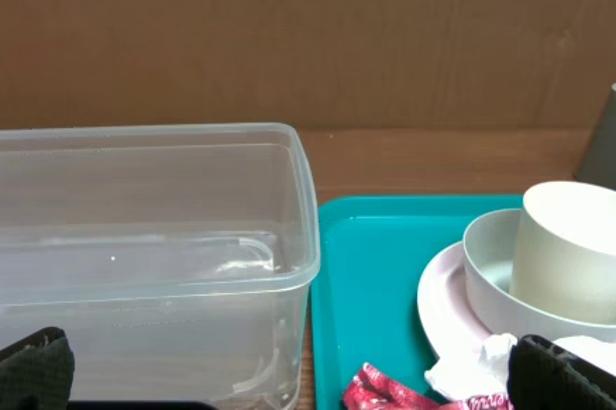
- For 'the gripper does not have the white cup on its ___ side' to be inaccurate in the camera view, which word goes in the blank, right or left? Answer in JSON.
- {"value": "right"}
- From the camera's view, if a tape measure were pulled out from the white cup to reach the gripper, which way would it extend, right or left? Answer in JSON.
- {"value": "left"}
